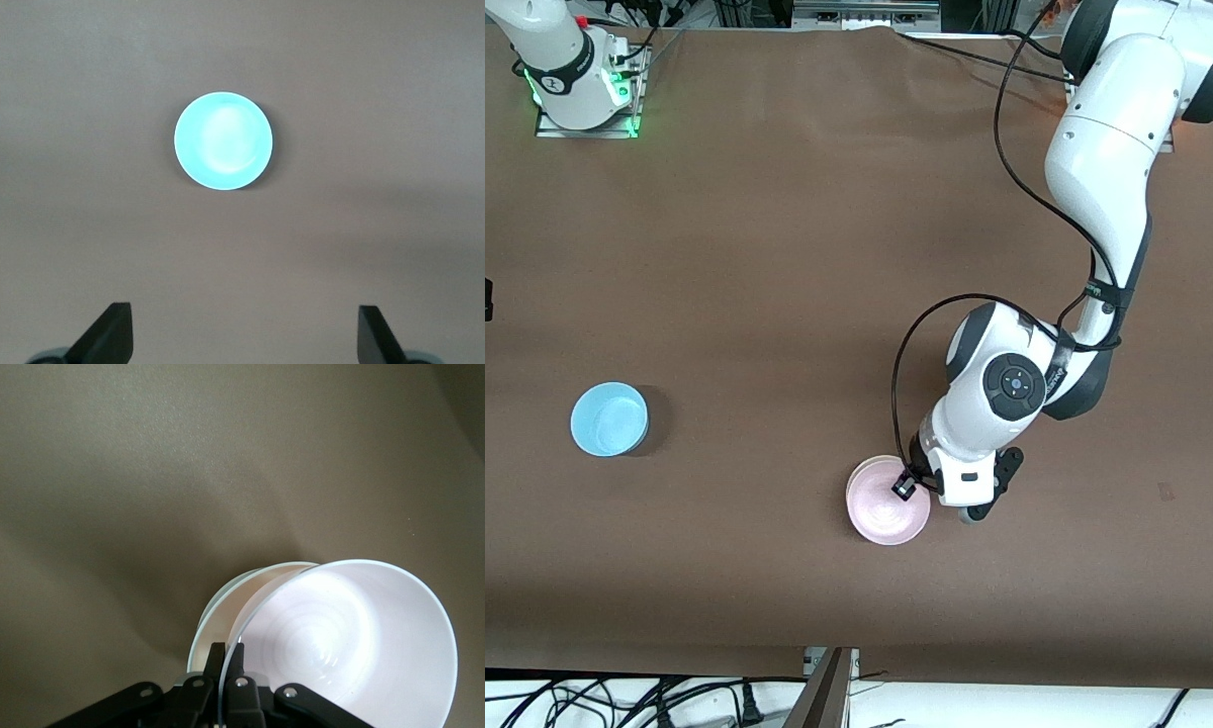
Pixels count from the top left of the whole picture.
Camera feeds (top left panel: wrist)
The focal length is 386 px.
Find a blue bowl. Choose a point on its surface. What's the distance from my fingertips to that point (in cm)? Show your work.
Where the fingertips would meet: pixel (248, 313), depth: about 16.4 cm
Blue bowl: pixel (222, 141), depth: about 50.5 cm
Ahead = object depth - fingertip depth = 50.5 - 16.4 = 34.1 cm
Right of the fingertips: about -5.6 cm
Down from the fingertips: about -10.1 cm
Total distance = sqrt(ahead^2 + right^2 + down^2) = sqrt(34.1^2 + (-5.6)^2 + (-10.1)^2) = 36.0 cm
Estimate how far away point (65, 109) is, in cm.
50.7
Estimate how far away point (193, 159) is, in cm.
49.7
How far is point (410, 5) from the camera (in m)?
0.475
